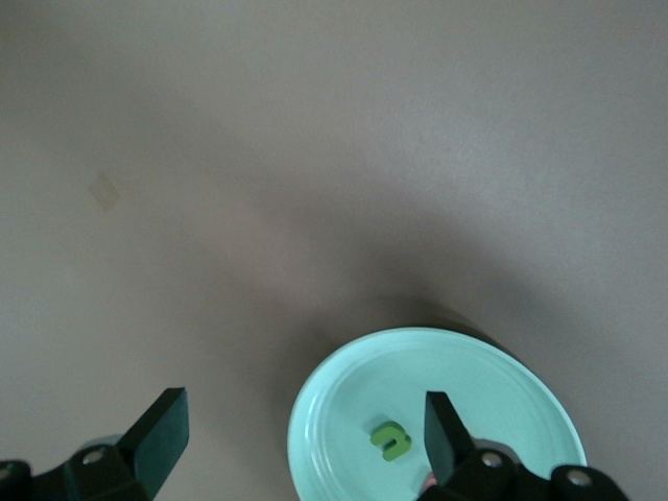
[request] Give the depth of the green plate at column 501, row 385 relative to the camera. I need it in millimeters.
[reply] 271
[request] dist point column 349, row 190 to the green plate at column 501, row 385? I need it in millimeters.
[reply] 170
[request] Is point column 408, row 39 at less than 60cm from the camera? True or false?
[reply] True
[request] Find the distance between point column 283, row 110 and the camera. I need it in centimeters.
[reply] 29.9
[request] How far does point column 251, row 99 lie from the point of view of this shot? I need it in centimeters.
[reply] 30.5
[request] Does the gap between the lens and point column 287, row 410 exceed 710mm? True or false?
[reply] False
